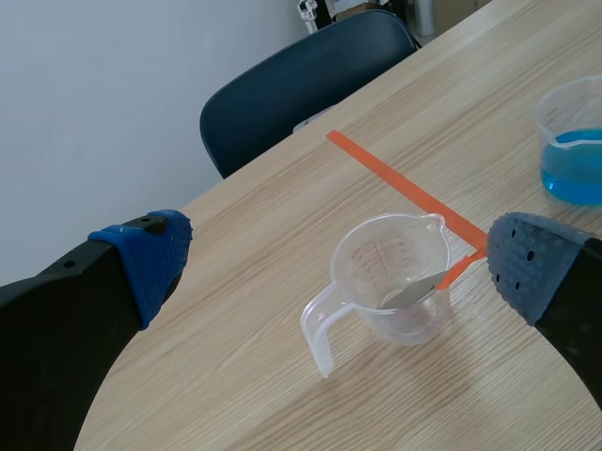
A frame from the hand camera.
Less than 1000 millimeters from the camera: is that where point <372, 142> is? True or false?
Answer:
True
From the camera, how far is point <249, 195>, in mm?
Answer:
559 millimeters
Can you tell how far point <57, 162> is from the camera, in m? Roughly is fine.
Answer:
0.86 meters
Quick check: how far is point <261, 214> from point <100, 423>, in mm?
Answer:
307 millimeters
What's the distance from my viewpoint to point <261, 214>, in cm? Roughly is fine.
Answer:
52 centimeters
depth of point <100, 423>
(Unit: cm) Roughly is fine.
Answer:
39 centimeters
